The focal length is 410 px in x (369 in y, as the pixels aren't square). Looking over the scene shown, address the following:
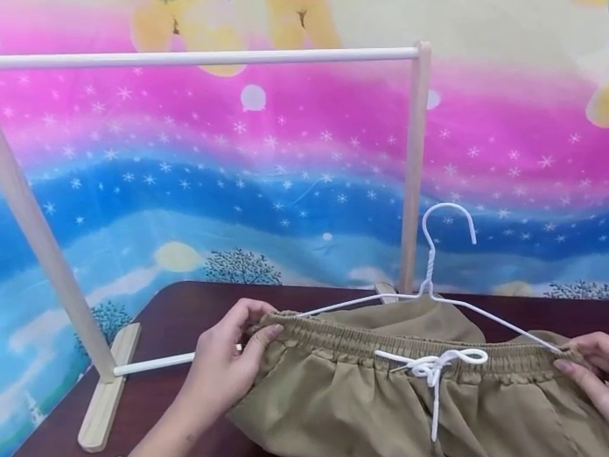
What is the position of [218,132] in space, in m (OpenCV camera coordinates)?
(-0.118, -0.149, 0.597)

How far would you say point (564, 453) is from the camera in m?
0.366

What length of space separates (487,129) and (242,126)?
0.329 m

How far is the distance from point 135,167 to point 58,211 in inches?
5.46

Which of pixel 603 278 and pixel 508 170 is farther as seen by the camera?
pixel 603 278

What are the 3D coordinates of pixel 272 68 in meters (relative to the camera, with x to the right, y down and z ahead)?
(-0.044, -0.248, 0.581)

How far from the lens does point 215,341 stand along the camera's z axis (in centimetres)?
40.9

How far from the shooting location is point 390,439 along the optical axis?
0.421m

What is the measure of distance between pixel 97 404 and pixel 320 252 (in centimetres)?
37.4

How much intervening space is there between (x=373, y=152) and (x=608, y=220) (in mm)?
395

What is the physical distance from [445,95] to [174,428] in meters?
0.485

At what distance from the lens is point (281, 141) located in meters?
0.616

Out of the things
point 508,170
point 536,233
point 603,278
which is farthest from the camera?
point 603,278

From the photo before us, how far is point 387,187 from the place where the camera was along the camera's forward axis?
2.045 ft

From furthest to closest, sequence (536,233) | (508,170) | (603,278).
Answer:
(603,278) → (536,233) → (508,170)

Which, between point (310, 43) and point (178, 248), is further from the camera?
point (178, 248)

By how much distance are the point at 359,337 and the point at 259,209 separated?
1.041 feet

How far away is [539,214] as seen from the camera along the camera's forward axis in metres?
0.548

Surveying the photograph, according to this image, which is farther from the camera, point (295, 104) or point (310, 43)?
point (295, 104)

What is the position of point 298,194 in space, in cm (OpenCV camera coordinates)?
(-0.8, -5.9, 65.5)

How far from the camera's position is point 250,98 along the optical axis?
57.5 centimetres

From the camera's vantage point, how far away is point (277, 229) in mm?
686

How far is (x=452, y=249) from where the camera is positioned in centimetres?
63.0
